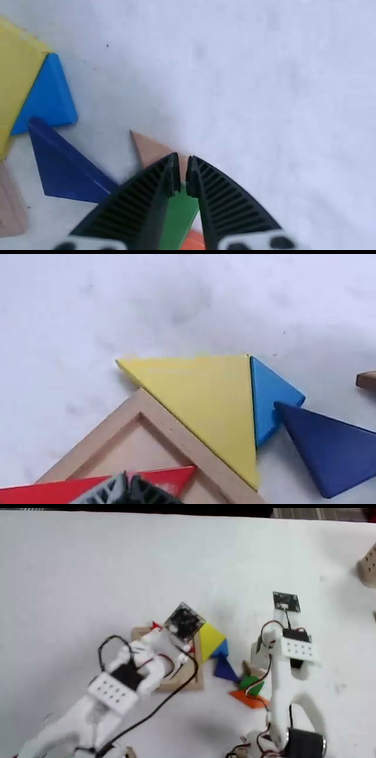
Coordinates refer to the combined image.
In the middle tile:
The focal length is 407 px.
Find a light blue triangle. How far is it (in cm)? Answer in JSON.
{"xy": [271, 392], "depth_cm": 18.6}
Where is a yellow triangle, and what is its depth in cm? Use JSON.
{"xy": [211, 401], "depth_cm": 18.9}
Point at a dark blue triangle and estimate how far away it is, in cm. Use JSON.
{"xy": [336, 451], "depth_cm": 17.2}
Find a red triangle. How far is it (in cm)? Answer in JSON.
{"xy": [39, 501], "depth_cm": 18.3}
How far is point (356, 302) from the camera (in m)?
0.20
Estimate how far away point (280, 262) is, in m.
0.22
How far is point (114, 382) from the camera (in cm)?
21.0
